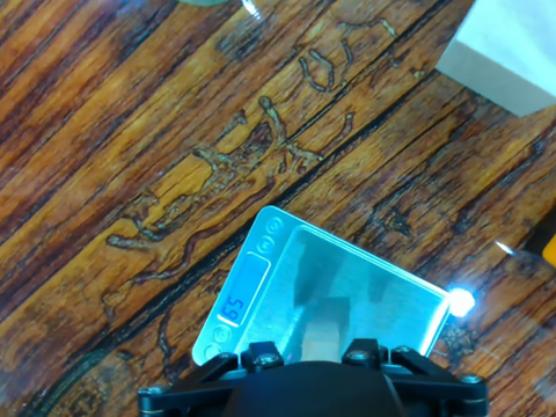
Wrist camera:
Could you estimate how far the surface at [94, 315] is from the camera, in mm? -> 330 millimetres
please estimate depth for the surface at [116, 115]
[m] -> 0.325 metres
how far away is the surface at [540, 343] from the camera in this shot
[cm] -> 29.6 centimetres
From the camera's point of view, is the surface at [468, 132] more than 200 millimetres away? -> yes
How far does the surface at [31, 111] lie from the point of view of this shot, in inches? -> 13.1 inches
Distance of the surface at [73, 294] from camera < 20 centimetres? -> no
